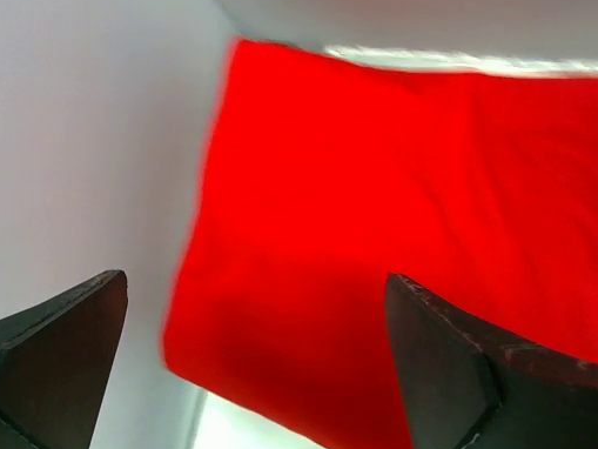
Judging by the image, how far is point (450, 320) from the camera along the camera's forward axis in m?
0.102

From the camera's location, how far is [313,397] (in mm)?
270

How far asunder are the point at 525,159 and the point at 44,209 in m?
0.250

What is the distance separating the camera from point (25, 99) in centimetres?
19.2

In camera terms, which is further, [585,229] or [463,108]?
[463,108]

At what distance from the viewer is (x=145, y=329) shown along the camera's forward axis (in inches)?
11.86

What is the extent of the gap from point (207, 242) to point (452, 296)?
0.162 metres

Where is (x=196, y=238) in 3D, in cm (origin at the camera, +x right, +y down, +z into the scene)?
(-7.2, 1.0, 32.2)

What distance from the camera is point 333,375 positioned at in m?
0.265

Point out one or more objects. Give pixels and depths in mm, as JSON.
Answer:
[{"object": "top red t-shirt", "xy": [421, 202], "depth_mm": 265}]

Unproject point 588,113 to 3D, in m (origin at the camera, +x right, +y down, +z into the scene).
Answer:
(0.154, -0.059, 0.255)

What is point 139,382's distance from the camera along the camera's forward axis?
301 millimetres

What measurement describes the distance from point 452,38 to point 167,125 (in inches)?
7.32

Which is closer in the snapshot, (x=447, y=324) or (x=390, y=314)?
(x=447, y=324)

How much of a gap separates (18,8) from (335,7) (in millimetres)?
183

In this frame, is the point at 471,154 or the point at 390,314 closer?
the point at 390,314

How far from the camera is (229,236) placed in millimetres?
310

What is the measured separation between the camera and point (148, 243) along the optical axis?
290 mm
